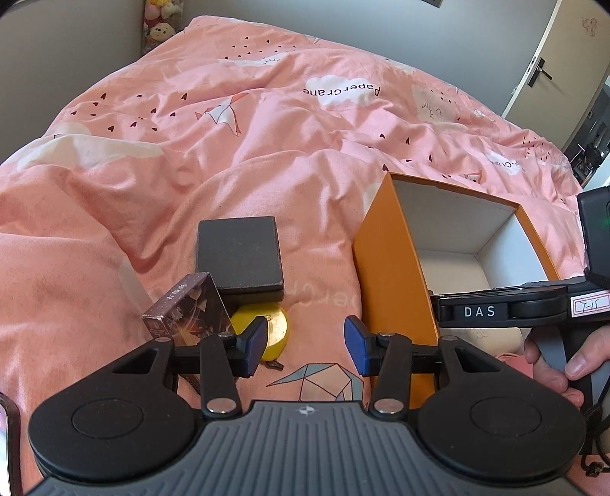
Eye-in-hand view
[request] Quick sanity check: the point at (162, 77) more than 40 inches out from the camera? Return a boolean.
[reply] False
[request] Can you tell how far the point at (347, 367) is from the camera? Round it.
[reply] 10 inches
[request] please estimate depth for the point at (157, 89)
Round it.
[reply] 17 inches
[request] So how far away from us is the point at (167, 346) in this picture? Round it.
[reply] 3 inches
